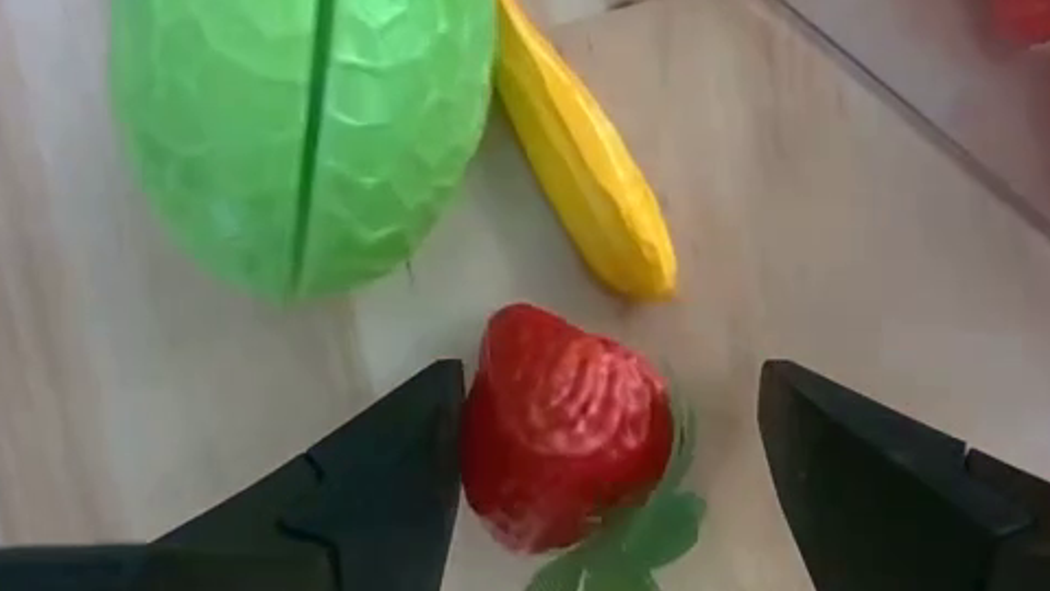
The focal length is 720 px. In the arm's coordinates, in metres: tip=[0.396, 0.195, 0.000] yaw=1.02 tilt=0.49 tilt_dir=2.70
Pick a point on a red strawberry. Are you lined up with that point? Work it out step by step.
Red strawberry: at (565, 452)
Spot straight below the gripper: (632, 390)
Gap right in the picture ~ -0.009 m
Gap up in the picture ~ -0.007 m
Picture right, in the arm's axes = (cos(yaw), sin(yaw)) = (cos(1.02), sin(1.02)) = (0.523, 0.852)
Picture up, in the arm's axes = (-sin(yaw), cos(yaw)) = (-0.852, 0.523)
Move = gap right * picture right + gap up * picture up = -0.009 * (0.523, 0.852) + (-0.007) * (-0.852, 0.523) = (0.001, -0.011) m
Target = tip + move = (0.396, 0.195) + (0.001, -0.011) = (0.397, 0.184) m
Distance to move = sqrt(0.001**2 + (-0.011)**2) = 0.011 m
Lined up (within 0.02 m)? 0.011 < 0.02, so yes
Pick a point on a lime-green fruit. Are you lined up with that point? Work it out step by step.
Lime-green fruit: at (305, 75)
Spot straight below the gripper: (632, 390)
Gap right in the picture ~ -0.036 m
Gap up in the picture ~ 0.035 m
Picture right, in the arm's axes = (cos(yaw), sin(yaw)) = (cos(1.02), sin(1.02)) = (0.523, 0.852)
Picture up, in the arm's axes = (-sin(yaw), cos(yaw)) = (-0.852, 0.523)
Move = gap right * picture right + gap up * picture up = -0.036 * (0.523, 0.852) + 0.035 * (-0.852, 0.523) = (-0.049, -0.012) m
Target = tip + move = (0.396, 0.195) + (-0.049, -0.012) = (0.347, 0.183) m
Distance to move = sqrt((-0.049)**2 + (-0.012)**2) = 0.050 m
Lined up (within 0.02 m)? 0.050 >= 0.02, so no
